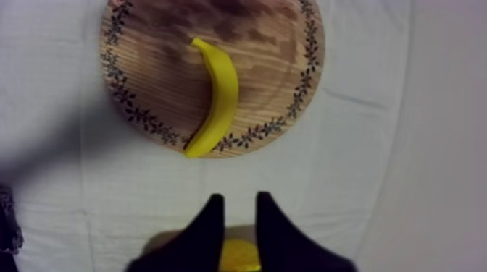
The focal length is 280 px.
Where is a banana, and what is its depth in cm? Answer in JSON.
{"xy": [210, 134], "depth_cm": 32.9}
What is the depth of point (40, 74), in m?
0.267
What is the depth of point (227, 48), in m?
0.347
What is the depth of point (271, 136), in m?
0.389
